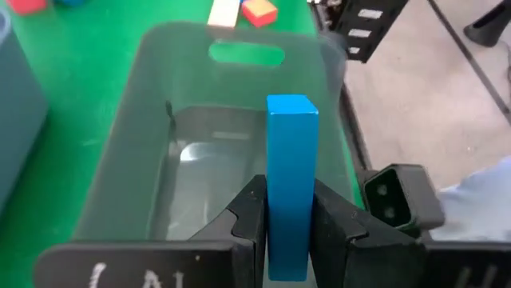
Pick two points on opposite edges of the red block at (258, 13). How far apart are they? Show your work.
Actual size: about 4.0 cm
Edges: (243, 13), (276, 13)
Apparent size = 276 - 243 = 33 px
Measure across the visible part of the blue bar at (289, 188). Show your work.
Actual size: about 1.4 cm
Edges: (267, 188), (313, 188)
Apparent size = 313 - 267 = 46 px
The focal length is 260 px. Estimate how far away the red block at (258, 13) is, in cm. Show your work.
Distance from the camera = focal length * actual size / apparent size = 260 * 4.0 / 33 = 31.5 cm
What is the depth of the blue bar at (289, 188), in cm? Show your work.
Distance from the camera = focal length * actual size / apparent size = 260 * 1.4 / 46 = 7.9 cm
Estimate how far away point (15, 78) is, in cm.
16.4
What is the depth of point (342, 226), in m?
0.06
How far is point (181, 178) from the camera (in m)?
0.20
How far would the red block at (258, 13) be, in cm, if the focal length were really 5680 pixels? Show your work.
Distance from the camera = focal length * actual size / apparent size = 5680 * 4.0 / 33 = 688.5 cm
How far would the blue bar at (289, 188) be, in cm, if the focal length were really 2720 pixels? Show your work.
Distance from the camera = focal length * actual size / apparent size = 2720 * 1.4 / 46 = 82.8 cm
